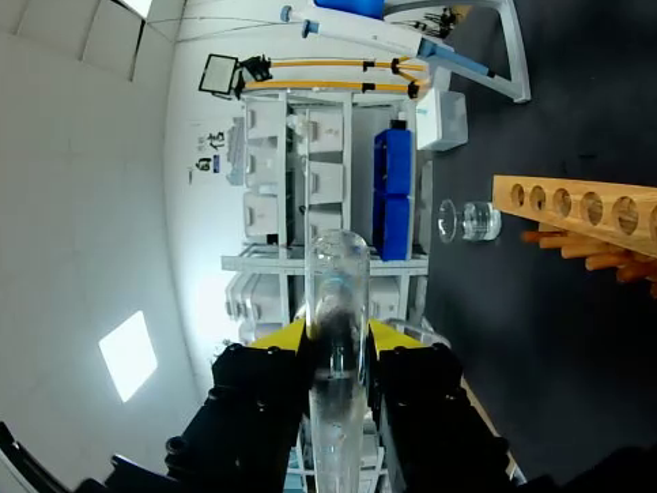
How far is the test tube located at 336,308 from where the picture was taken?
Approx. 11 cm
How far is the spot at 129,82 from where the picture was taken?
Approx. 159 cm
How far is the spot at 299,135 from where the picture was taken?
Approx. 165 cm
